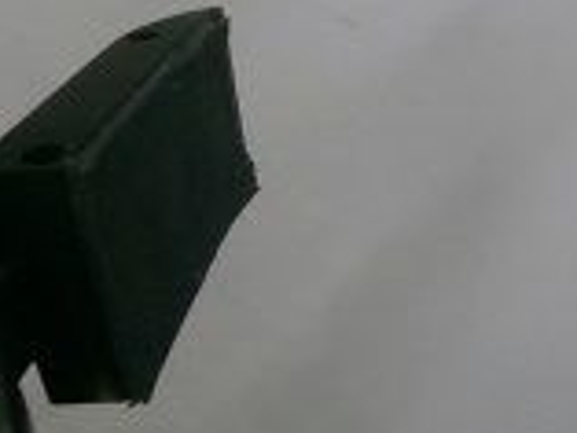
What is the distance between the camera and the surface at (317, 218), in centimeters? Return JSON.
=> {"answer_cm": 20.7}
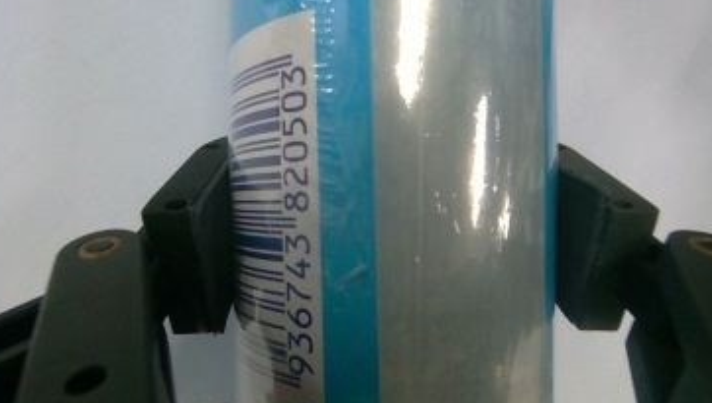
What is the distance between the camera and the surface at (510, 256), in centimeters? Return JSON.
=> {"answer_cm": 7.3}
